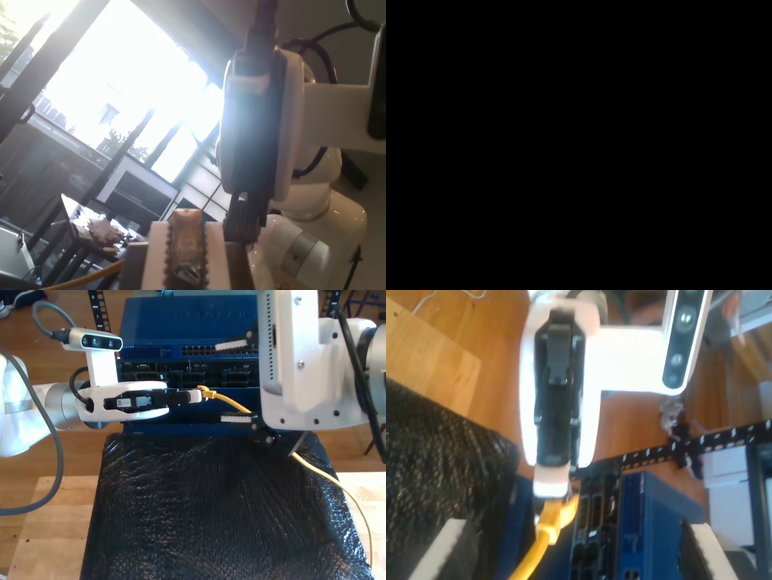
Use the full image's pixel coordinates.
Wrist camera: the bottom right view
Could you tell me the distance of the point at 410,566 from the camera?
19.99 inches

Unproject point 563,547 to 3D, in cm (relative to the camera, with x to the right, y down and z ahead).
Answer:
(-2.5, 18.2, 62.6)

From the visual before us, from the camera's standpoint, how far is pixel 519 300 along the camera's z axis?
2194mm

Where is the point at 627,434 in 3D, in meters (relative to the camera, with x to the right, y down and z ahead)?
(0.321, -0.004, 2.552)

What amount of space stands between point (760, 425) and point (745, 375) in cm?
380.7

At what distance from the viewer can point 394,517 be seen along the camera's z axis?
0.501 m

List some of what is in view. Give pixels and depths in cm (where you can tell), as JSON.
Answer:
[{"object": "wooden floor", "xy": [627, 422], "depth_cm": 258.9}, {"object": "black textured mat", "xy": [426, 466], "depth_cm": 54.4}, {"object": "blue network switch", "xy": [652, 536], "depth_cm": 56.2}, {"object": "cable", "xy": [543, 541]}, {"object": "perforated black rail", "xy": [689, 445], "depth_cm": 56.8}]

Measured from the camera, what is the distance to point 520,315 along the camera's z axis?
7.145ft

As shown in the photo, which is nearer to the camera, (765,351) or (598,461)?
(598,461)

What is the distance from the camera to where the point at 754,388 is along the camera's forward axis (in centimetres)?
406.2

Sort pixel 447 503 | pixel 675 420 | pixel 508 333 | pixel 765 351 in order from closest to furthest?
pixel 447 503 → pixel 508 333 → pixel 675 420 → pixel 765 351

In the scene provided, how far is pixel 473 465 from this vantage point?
60.3cm

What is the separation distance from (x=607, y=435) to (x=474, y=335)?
980 millimetres

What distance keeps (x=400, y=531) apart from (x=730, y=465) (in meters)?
3.005

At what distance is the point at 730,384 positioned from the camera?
11.532ft

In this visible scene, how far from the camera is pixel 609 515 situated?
0.590 metres

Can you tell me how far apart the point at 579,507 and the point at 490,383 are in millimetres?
1392

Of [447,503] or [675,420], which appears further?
[675,420]
